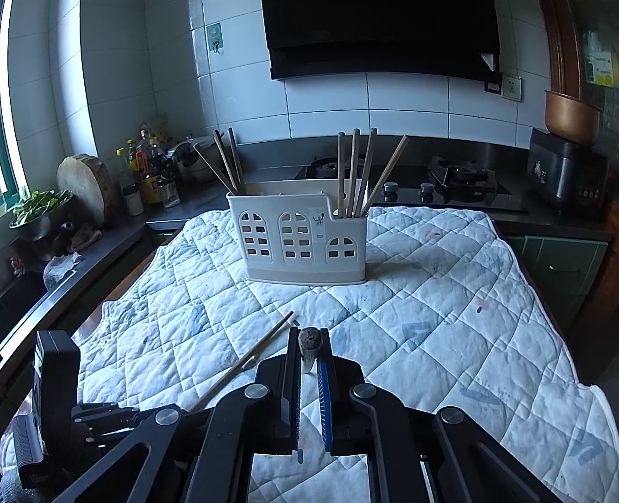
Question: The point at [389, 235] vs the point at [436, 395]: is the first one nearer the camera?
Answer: No.

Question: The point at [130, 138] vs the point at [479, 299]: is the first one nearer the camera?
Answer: No.

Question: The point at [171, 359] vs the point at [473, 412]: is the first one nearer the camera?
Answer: No.

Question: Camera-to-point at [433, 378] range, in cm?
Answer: 26.1

